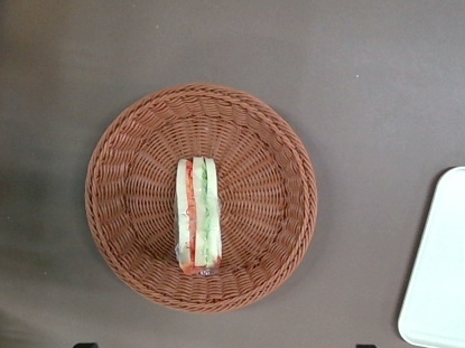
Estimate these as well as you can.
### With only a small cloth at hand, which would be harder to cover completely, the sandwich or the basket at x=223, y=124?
the basket

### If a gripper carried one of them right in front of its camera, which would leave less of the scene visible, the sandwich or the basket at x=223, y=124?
the basket

